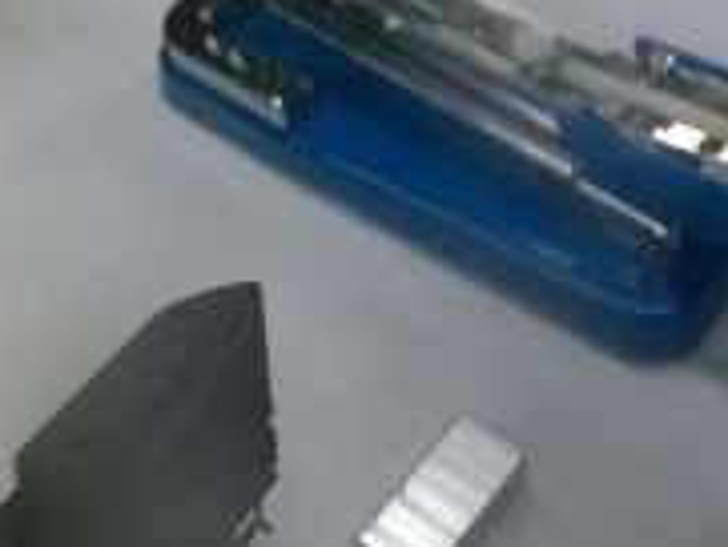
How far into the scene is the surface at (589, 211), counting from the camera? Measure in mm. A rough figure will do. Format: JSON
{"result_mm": 141}
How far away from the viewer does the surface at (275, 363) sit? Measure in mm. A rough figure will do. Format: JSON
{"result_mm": 151}
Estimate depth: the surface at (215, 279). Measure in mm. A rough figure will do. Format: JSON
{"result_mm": 165}
